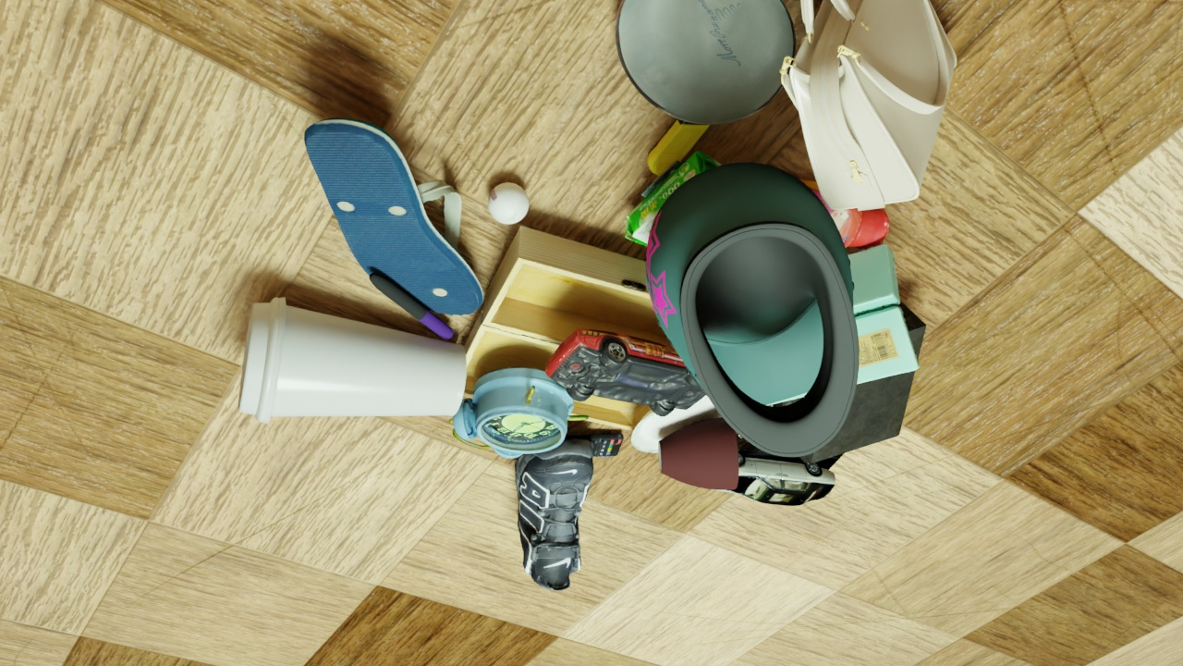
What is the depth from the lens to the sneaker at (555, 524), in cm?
107.4
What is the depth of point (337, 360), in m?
0.85
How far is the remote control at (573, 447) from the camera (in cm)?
108.9
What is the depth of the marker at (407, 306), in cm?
89.2
